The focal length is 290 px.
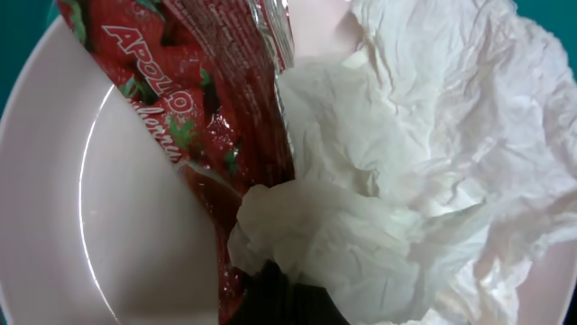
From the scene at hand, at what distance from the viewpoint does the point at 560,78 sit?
9.6cm

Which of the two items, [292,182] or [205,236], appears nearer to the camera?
[292,182]

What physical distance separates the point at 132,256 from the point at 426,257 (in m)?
0.095

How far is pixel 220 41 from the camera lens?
3.49 inches

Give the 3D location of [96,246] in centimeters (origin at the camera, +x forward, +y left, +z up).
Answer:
(9.9, 6.6, -2.8)

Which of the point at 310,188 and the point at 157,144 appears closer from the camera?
the point at 310,188

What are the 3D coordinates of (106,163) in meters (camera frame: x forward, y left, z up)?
(0.099, 0.062, 0.000)

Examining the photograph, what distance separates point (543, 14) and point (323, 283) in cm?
13.8

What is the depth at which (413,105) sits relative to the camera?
9.8cm

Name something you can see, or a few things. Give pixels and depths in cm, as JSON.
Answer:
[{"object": "crumpled napkin", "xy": [424, 181], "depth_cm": 9.4}, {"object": "big white plate", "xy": [117, 236], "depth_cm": 10.1}, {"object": "red wrapper", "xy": [207, 117], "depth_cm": 9.6}]

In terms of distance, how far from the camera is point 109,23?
8.4cm

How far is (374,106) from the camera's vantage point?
0.095 m

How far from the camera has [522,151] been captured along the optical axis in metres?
0.096

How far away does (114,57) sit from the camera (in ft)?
0.292

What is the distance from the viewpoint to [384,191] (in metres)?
0.089

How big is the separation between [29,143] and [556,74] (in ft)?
0.556

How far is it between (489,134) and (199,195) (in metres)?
0.100

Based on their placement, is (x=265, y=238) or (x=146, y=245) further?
(x=146, y=245)
